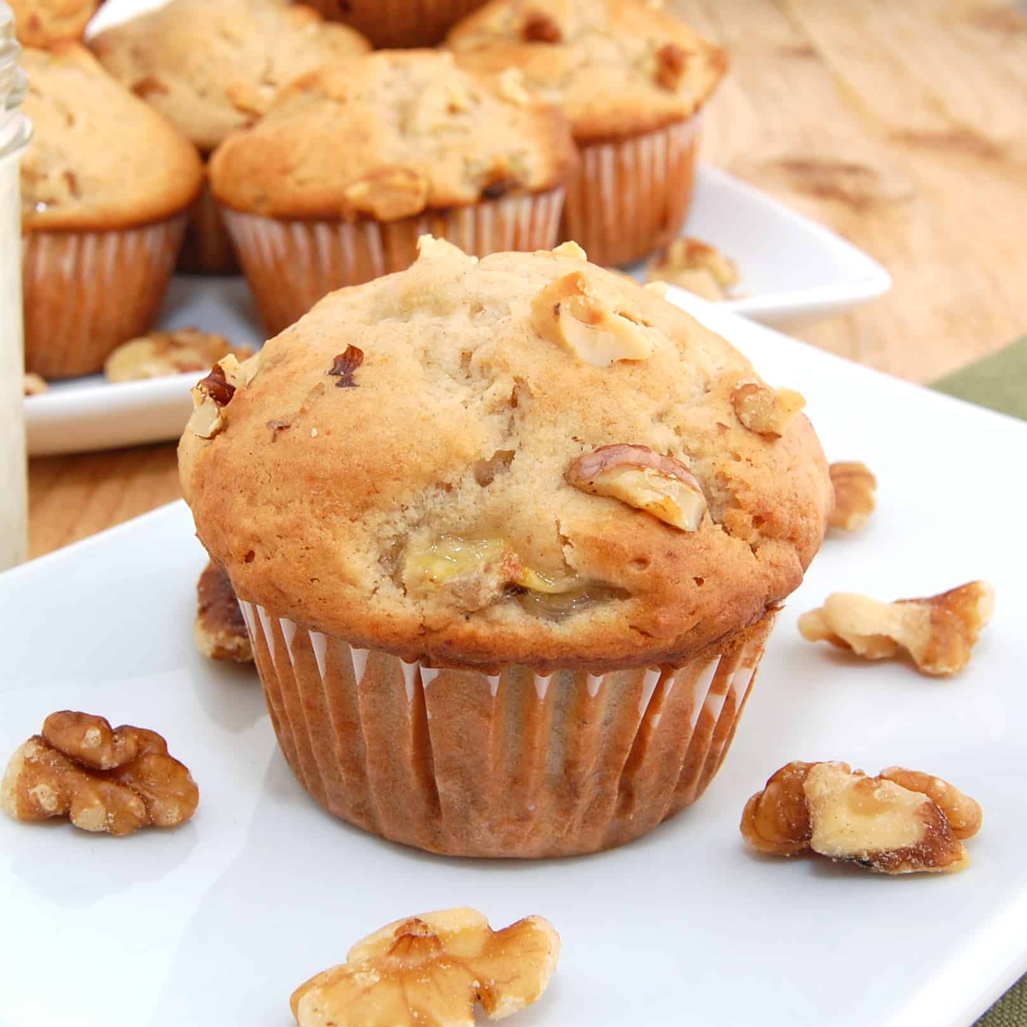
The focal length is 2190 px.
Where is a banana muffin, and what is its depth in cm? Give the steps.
Position in the image: (503, 546)
Edge pixels: (271, 341), (723, 747)
Size in pixels = √((723 − 271)² + (747 − 341)²) = 608 px
True size ≈ 6.9 cm
Distance from the camera = focal length × true size ÷ size in pixels = 2190 × 6.9 ÷ 608 = 24.9 cm
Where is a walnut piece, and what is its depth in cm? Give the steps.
Position in the image: (862, 817)
Edge pixels: (746, 807), (978, 828)
Size in pixels = √((978 − 746)² + (828 − 807)²) = 233 px
True size ≈ 2.6 cm
Distance from the camera = focal length × true size ÷ size in pixels = 2190 × 2.6 ÷ 233 = 24.4 cm
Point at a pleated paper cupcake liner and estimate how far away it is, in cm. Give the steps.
Position in the image: (498, 741)
Edge pixels: (277, 732), (724, 753)
Size in pixels = √((724 − 277)² + (753 − 732)²) = 447 px
True size ≈ 5.2 cm
Distance from the camera = focal length × true size ÷ size in pixels = 2190 × 5.2 ÷ 447 = 25.5 cm
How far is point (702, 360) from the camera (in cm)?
25.9
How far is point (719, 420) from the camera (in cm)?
25.2
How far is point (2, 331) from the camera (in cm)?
31.6
